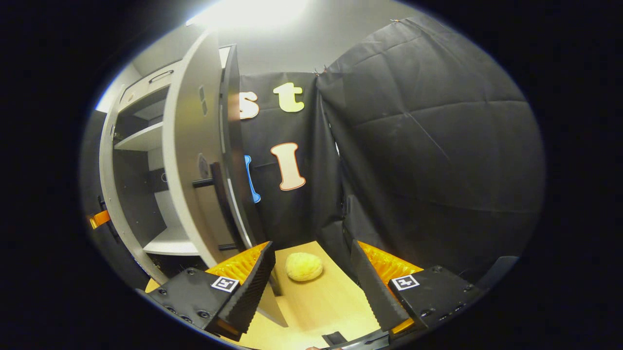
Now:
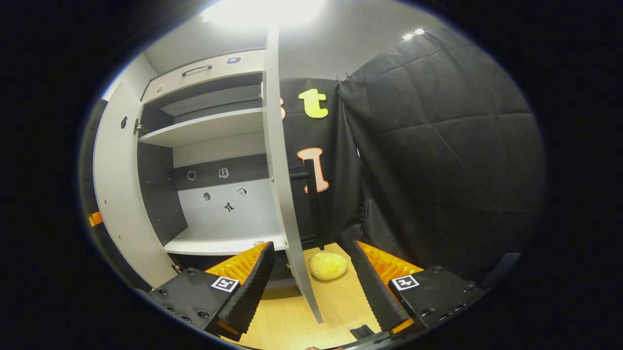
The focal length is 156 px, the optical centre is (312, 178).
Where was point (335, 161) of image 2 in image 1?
[312, 156]
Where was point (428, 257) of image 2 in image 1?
[413, 257]
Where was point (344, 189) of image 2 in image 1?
[323, 185]
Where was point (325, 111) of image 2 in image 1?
[301, 104]
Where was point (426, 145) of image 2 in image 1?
[405, 136]
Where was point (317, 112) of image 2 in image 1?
[292, 106]
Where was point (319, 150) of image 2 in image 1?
[294, 146]
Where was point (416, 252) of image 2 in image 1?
[401, 251]
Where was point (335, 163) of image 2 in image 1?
[312, 158]
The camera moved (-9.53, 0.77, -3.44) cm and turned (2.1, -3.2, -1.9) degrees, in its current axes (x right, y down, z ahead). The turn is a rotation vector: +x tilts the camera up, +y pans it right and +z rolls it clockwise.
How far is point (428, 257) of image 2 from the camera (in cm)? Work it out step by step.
In image 1: (413, 257)
Lens distortion: too large to triangulate
Depth by eye ≈ 58.5 cm
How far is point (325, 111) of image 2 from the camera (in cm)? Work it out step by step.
In image 1: (301, 104)
Lens distortion: too large to triangulate
Depth by eye ≈ 103.4 cm
